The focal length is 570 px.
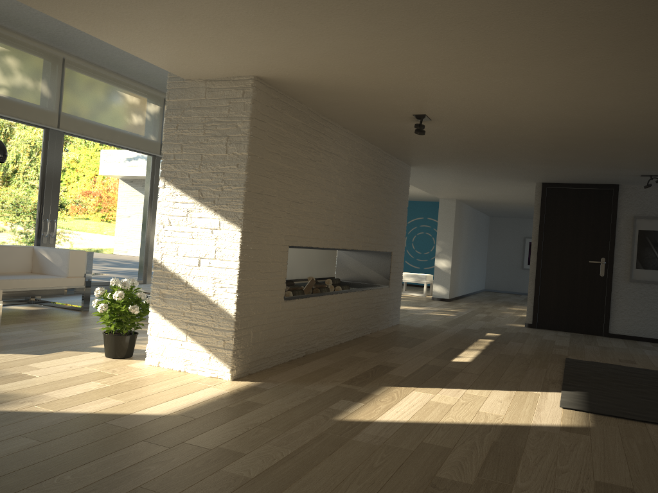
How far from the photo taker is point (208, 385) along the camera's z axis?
3.47 m

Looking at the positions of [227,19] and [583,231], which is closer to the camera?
[227,19]

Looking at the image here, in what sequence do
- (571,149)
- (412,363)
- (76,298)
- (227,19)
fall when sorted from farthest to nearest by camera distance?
(76,298) > (571,149) > (412,363) > (227,19)

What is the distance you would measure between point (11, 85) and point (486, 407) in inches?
241

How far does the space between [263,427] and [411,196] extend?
11232 mm

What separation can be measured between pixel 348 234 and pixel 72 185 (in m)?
4.14

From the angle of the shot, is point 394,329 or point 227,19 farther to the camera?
point 394,329

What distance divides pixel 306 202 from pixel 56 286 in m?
3.01

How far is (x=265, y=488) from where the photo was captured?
6.86ft

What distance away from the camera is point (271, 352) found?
160 inches

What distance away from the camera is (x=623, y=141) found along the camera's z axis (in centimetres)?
475

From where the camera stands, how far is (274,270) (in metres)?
4.05

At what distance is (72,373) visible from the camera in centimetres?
351

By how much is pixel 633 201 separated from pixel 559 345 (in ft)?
7.63

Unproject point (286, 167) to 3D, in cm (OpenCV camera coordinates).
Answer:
(-31, -52, 414)

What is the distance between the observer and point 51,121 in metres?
6.95

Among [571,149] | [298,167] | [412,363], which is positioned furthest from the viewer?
[571,149]

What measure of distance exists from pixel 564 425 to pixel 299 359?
2.01m

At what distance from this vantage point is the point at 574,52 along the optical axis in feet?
9.28

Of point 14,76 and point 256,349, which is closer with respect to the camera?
point 256,349

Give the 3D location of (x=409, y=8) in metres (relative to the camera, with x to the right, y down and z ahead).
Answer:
(0.34, -0.99, 2.45)

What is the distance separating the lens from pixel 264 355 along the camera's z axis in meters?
3.98

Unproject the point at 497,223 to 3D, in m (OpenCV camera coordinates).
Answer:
(4.39, -0.42, 14.84)
